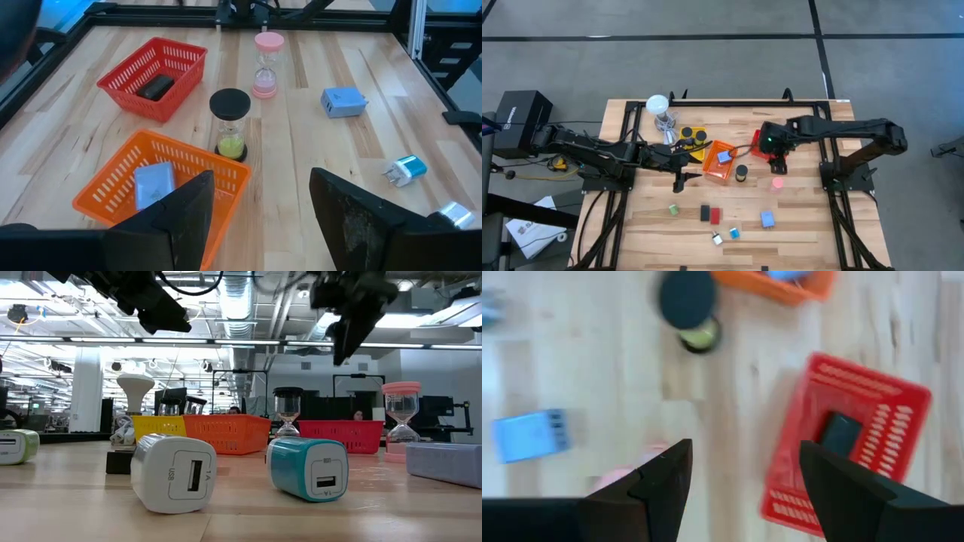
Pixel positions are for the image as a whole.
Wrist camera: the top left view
Up/down to aim the gripper at the pink hourglass near (x=268, y=64) (camera frame) - Up.
gripper translation to the light-blue block near (x=155, y=183) - 0.114 m left, 0.092 m down, 0.154 m forward.
the pink hourglass near (x=268, y=64) sideways distance from gripper - 0.030 m right.
